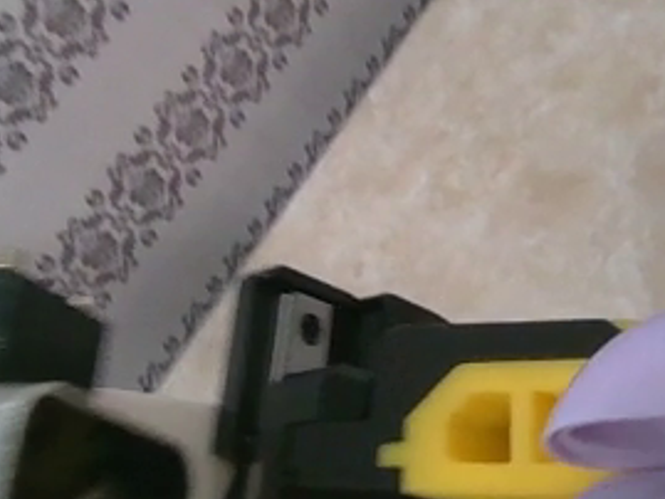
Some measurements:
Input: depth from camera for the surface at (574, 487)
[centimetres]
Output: Around 13 cm.
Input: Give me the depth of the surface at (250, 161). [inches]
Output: Around 32 in.
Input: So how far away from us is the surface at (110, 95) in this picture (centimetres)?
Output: Around 73 cm.
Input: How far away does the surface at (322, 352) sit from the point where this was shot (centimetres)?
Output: Around 18 cm.
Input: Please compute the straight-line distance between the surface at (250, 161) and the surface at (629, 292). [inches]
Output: Around 15 in.
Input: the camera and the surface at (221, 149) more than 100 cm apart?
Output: Nope.
